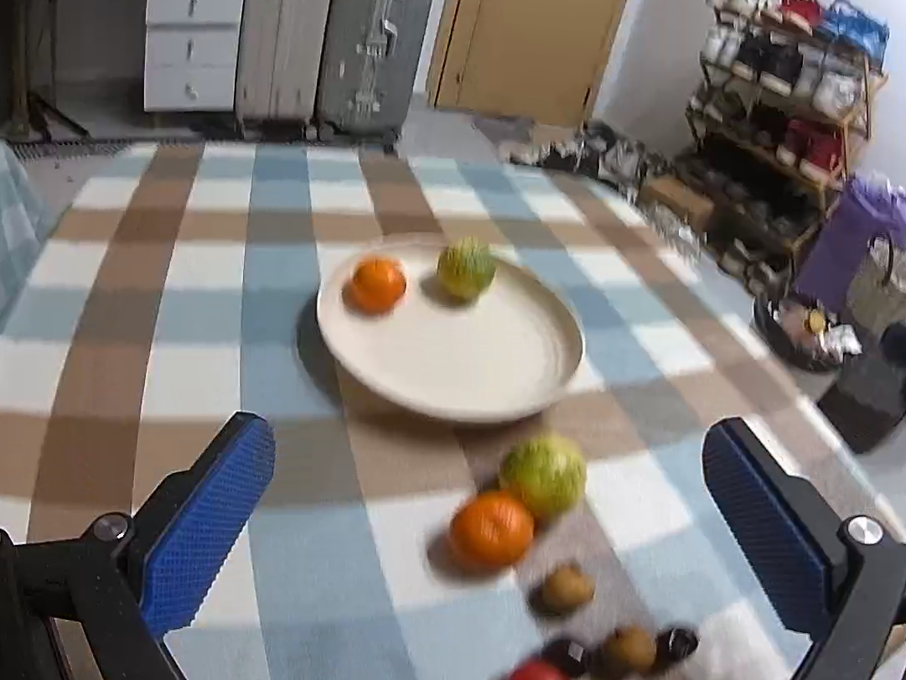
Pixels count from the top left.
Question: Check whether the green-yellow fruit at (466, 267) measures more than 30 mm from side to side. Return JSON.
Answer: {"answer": true}

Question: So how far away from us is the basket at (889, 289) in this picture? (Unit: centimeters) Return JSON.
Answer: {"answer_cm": 86.8}

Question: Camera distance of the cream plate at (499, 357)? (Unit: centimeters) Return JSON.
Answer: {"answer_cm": 38.8}

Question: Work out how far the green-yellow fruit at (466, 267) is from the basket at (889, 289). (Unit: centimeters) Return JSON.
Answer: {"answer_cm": 99.6}

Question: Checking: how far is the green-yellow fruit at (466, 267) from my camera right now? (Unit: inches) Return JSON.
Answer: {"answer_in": 16.5}

